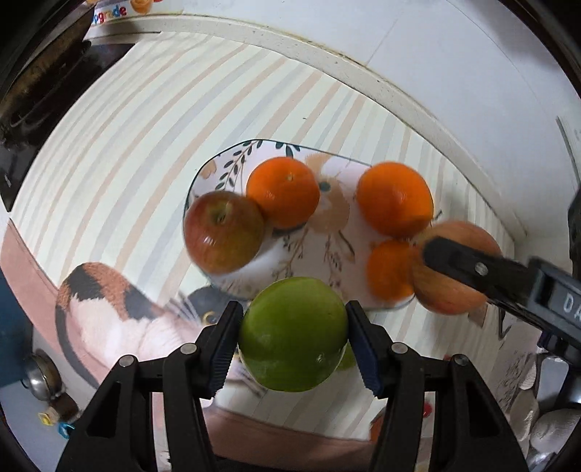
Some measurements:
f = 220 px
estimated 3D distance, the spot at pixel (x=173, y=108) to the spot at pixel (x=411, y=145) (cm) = 35.6
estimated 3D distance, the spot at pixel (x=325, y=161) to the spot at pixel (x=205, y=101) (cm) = 17.8
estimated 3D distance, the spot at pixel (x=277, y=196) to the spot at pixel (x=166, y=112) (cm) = 20.6
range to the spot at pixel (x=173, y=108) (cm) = 21.8
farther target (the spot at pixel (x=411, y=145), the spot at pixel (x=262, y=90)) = spot at pixel (x=411, y=145)
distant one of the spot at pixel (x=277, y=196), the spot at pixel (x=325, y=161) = spot at pixel (x=325, y=161)
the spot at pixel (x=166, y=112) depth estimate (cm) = 21.5
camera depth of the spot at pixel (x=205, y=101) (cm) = 22.9
